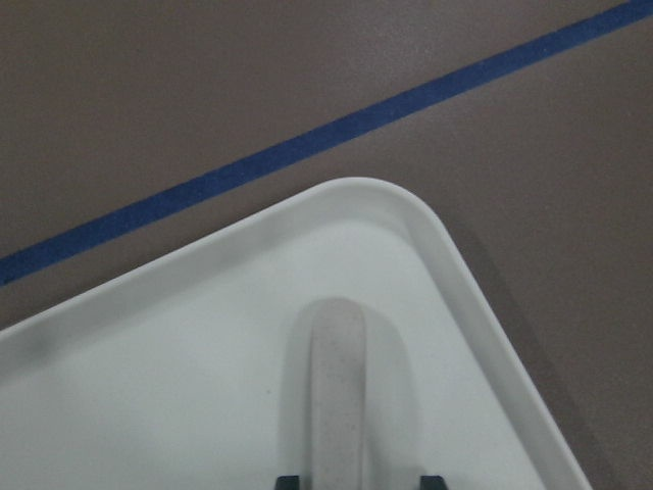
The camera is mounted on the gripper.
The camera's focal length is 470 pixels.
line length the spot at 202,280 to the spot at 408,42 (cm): 12.7
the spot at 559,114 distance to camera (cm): 18.9
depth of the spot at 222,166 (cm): 18.2
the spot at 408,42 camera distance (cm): 19.6
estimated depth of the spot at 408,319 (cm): 16.8
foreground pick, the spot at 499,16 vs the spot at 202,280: spot at 202,280
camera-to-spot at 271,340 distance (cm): 16.5
